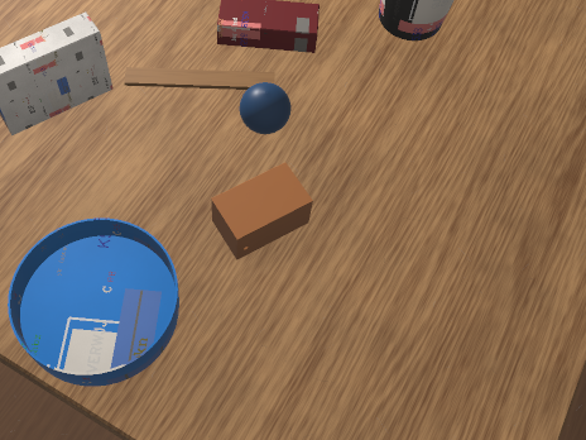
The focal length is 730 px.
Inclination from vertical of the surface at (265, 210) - 90°
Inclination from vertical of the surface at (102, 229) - 3°
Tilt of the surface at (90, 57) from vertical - 0°
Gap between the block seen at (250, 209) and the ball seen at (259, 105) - 0.042 m
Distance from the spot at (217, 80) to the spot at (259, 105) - 0.073 m
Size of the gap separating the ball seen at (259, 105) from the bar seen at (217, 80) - 0.018 m
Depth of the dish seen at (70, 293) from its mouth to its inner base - 0.025 m
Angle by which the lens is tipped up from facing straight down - 28°
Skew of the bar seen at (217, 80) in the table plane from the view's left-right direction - 0°
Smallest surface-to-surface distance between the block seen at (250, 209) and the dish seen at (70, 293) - 0.048 m
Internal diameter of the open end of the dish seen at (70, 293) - 0.114 m
